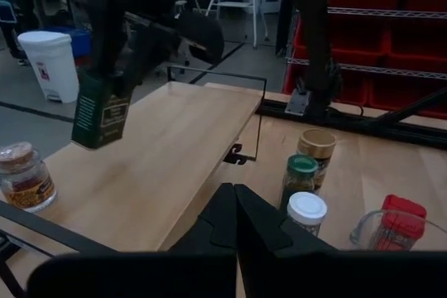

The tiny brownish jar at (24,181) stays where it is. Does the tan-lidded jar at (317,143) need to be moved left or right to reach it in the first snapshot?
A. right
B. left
B
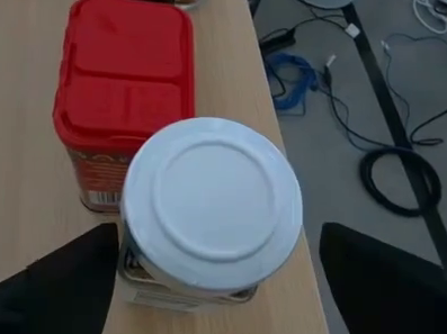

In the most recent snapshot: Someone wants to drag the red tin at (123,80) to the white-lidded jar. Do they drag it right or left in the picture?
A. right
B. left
A
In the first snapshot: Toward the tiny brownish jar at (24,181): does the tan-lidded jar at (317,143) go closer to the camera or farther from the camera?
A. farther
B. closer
B
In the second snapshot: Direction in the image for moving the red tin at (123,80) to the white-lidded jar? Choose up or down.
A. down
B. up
A
